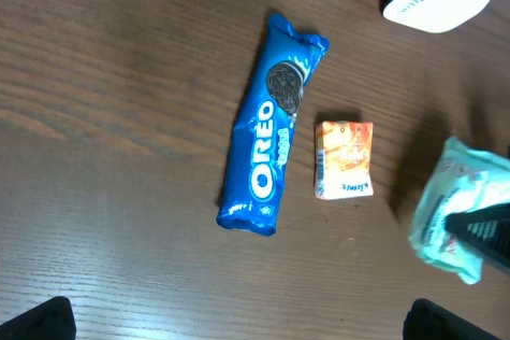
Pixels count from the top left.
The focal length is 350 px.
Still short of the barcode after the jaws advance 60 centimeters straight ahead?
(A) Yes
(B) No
B

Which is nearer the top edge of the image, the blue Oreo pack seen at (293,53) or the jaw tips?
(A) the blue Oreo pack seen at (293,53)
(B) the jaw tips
A

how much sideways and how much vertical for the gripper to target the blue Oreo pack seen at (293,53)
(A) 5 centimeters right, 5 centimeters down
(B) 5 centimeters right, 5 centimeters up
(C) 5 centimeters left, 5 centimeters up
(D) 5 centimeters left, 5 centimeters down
B

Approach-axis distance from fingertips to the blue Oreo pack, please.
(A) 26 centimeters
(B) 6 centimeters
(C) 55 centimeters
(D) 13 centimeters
A

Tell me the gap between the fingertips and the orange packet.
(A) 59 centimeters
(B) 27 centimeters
B

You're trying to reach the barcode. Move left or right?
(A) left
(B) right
B

